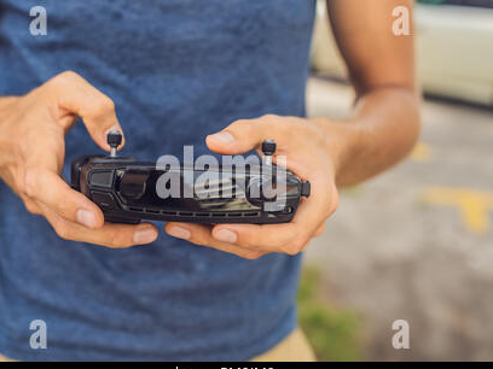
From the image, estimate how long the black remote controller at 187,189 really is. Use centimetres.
Roughly 16.0cm.
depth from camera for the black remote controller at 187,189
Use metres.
Roughly 0.553m.
